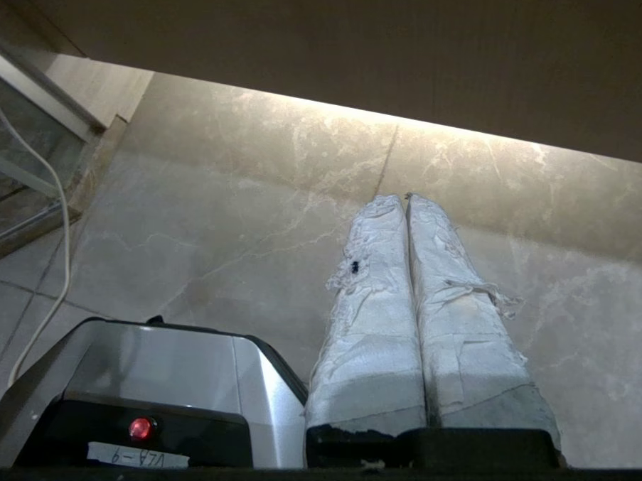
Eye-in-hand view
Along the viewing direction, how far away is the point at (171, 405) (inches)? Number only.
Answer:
22.3
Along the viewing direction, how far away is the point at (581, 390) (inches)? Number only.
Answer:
27.1
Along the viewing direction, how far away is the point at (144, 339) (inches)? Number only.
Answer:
23.7
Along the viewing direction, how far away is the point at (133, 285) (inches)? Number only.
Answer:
36.0
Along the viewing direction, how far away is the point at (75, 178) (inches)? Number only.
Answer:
38.8
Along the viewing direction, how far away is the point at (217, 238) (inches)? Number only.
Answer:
35.9
